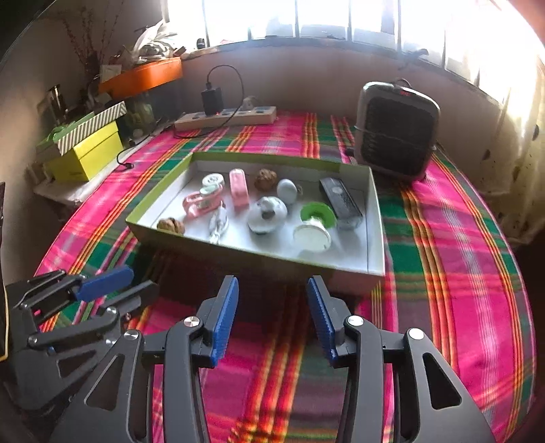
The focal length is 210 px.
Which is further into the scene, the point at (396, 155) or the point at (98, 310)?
The point at (396, 155).
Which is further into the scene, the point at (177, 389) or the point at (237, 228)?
The point at (237, 228).
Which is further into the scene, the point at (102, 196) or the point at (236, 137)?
The point at (236, 137).
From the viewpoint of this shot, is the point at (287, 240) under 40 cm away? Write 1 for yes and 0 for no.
1
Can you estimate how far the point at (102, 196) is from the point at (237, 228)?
Roughly 29.1 cm.
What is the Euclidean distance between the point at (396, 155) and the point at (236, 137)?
Roughly 29.3 cm.
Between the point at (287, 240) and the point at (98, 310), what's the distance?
Roughly 16.8 cm.
